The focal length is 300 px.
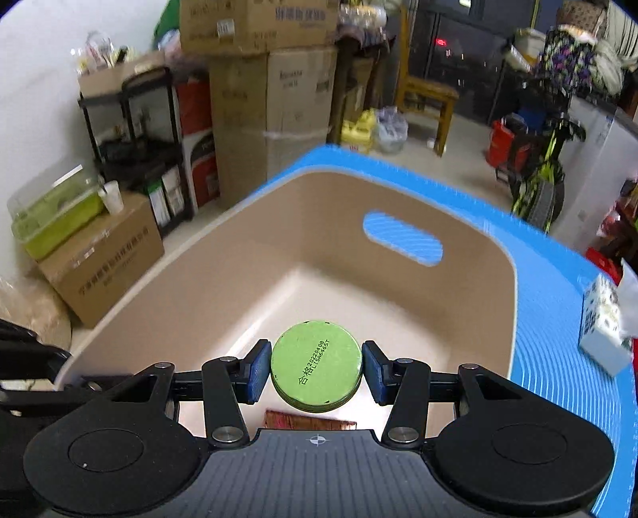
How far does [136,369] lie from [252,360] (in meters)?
0.113

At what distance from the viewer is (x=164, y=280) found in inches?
6.59

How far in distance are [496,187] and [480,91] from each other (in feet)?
5.030

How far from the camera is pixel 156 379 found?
0.078 m

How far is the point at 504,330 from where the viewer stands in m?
0.169

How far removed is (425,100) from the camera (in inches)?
92.16

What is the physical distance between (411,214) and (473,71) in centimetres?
303.6

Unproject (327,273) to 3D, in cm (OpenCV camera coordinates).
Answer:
(1.0, -0.8, 32.3)

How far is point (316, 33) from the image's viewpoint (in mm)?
710

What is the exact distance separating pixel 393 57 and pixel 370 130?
0.671 m

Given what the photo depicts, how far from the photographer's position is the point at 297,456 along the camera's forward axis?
5.2 centimetres

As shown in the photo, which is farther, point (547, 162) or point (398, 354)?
point (547, 162)

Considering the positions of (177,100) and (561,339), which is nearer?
(561,339)

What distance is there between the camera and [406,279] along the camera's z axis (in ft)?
0.945

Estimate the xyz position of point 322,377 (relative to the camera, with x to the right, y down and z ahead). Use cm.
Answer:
(0.2, 4.1, 12.0)

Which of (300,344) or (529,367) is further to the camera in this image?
(529,367)

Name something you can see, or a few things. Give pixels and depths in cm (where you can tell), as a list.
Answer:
- green round tin (317,364): 12.4 cm
- red patterned box (307,420): 17.5 cm
- tissue box (603,319)
- beige bin (239,238): 22.0 cm

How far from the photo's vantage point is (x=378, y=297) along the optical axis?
0.309 m
